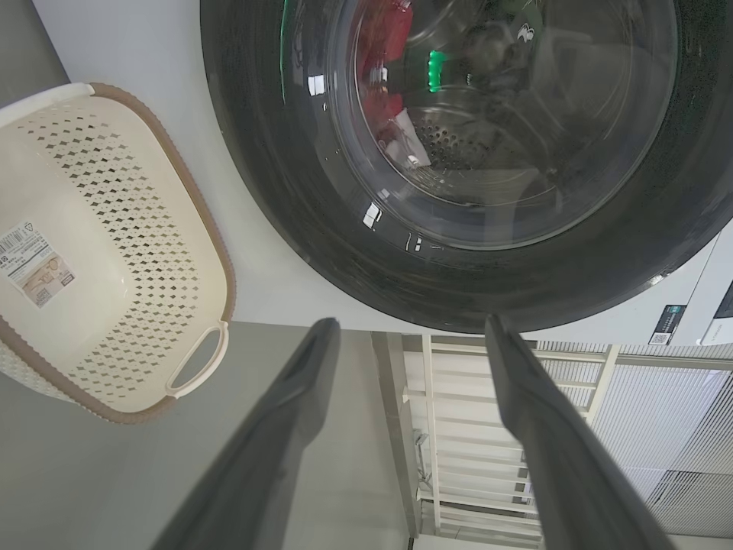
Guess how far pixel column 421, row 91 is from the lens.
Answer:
about 15.9 in
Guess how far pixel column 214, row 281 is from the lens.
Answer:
about 19.8 in
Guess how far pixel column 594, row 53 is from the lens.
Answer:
about 11.5 in
